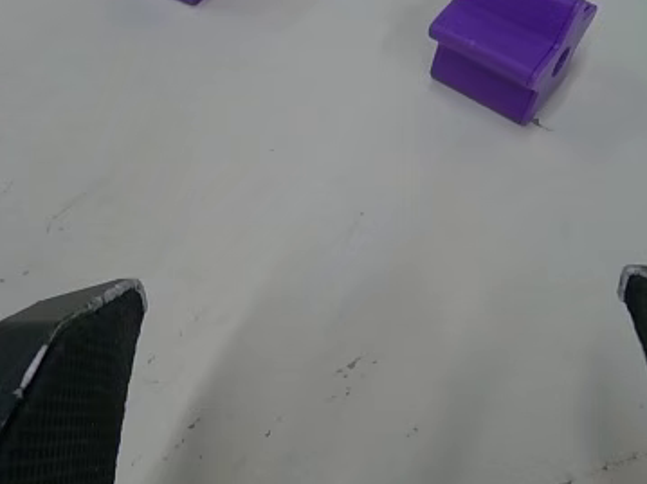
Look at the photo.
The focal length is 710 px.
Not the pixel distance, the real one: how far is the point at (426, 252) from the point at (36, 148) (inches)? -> approx. 3.9 inches
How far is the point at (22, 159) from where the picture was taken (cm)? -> approx. 17.4 centimetres
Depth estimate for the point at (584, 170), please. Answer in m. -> approx. 0.179 metres
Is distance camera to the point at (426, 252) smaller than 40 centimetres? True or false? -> true
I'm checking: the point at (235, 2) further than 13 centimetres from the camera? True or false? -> true
